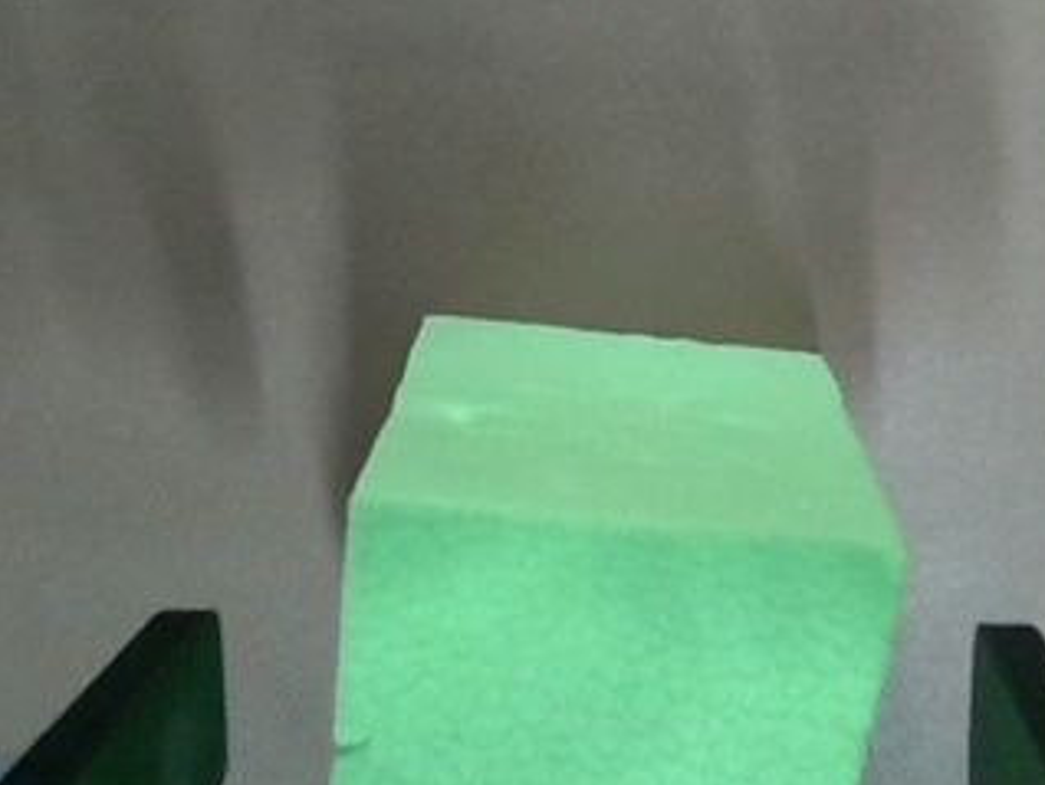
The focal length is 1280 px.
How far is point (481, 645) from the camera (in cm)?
13.6
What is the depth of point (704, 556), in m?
0.135
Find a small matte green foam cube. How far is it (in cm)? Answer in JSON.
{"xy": [622, 589], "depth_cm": 13.5}
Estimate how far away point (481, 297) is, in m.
0.190
